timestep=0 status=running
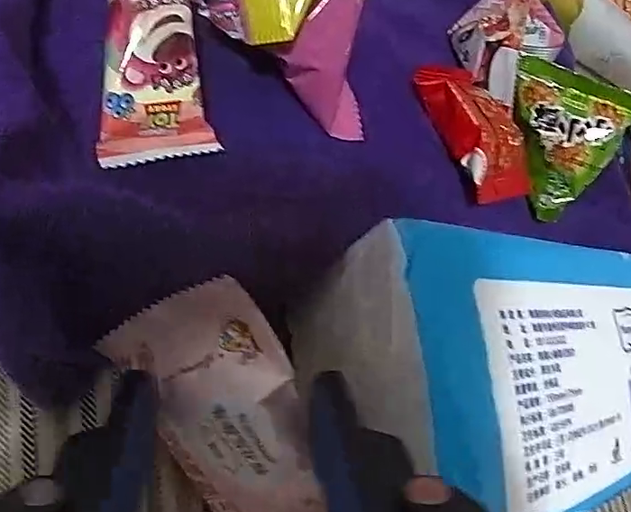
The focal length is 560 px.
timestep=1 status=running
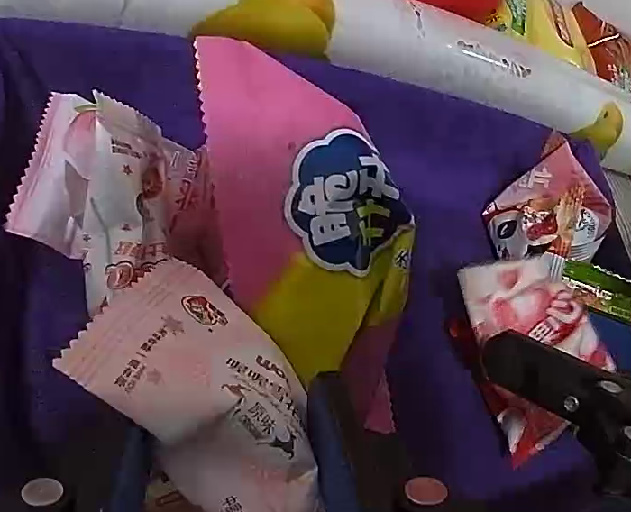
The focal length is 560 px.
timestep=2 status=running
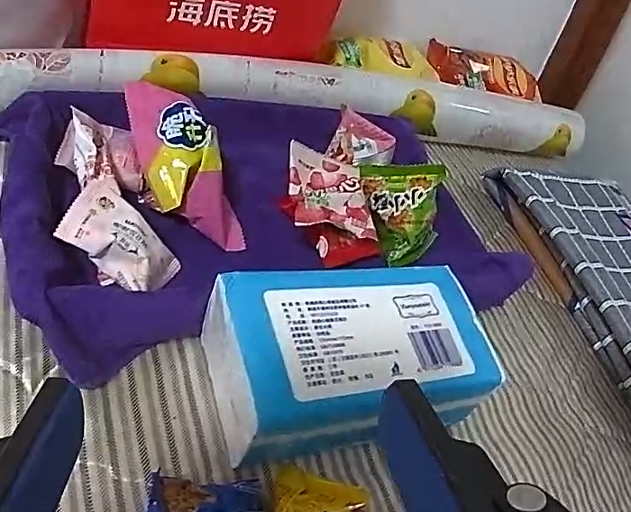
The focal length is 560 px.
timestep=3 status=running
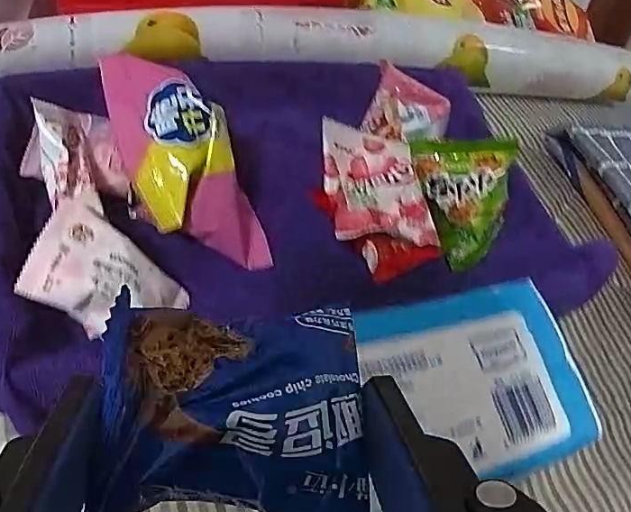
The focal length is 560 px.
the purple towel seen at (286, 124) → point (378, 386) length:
285 millimeters.
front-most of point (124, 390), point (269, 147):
Point (124, 390).
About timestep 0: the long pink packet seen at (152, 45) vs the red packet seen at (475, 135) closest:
The long pink packet.
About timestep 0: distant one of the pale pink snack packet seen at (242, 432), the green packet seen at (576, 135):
The green packet.
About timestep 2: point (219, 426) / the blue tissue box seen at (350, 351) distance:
82 millimeters.
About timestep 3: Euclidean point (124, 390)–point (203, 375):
16 millimeters.
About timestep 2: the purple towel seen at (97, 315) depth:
266 millimeters.
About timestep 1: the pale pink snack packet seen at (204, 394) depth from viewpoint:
101 millimeters.
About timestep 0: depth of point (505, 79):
264 millimeters.
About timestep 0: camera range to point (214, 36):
196 millimeters.
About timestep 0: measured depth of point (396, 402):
121 millimeters.
